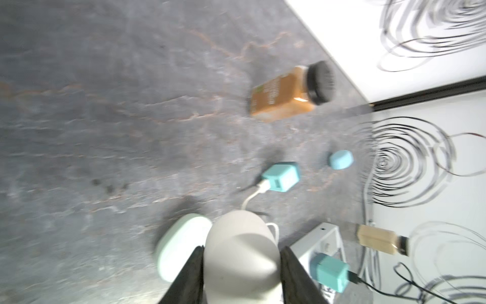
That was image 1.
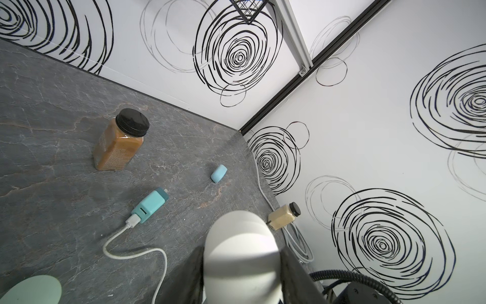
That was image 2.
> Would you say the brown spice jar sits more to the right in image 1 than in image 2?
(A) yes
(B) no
(A) yes
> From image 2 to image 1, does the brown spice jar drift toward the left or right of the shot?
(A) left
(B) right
(B) right
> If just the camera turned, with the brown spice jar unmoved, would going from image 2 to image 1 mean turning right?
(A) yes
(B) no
(B) no
